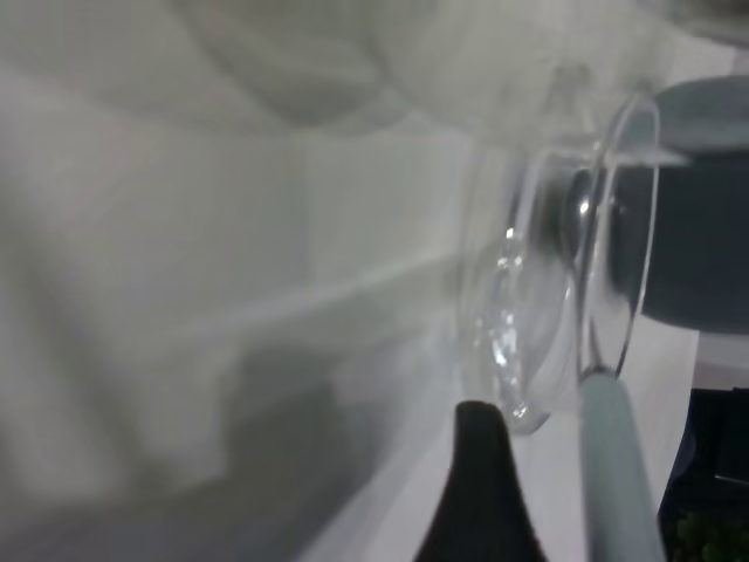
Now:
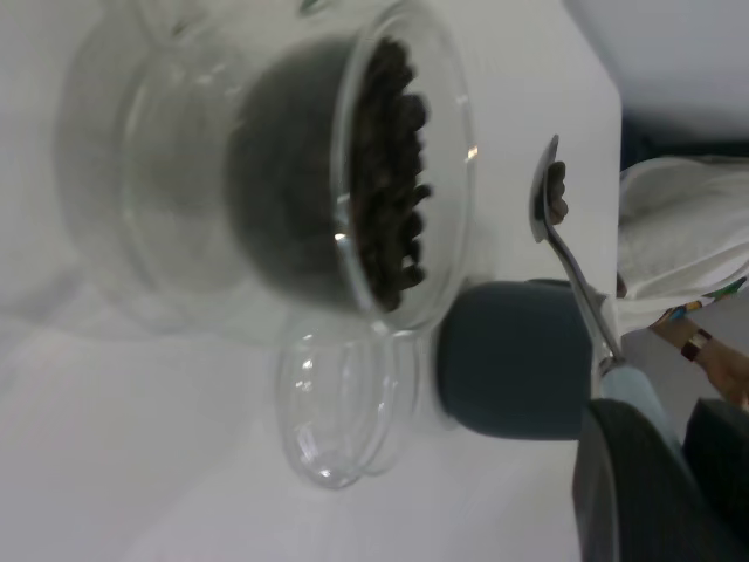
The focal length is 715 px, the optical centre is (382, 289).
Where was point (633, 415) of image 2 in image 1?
on the gripper
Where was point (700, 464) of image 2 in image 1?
on the gripper
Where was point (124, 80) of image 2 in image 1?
out of view
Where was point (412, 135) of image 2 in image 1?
out of view
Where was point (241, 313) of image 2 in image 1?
[397, 105]
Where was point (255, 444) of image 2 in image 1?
[410, 356]
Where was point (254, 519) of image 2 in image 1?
[406, 482]
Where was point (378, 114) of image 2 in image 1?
out of view
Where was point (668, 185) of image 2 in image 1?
out of view
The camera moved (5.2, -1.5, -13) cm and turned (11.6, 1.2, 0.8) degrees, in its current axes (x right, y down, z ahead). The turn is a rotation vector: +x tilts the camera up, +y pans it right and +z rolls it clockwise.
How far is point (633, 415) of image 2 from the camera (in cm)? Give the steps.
Same point in image 1: it moves with the camera, so can't triangulate
Depth by eye ≈ 11.9 cm
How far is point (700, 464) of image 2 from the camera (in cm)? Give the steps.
Same point in image 1: it moves with the camera, so can't triangulate
Depth by eye ≈ 10.5 cm
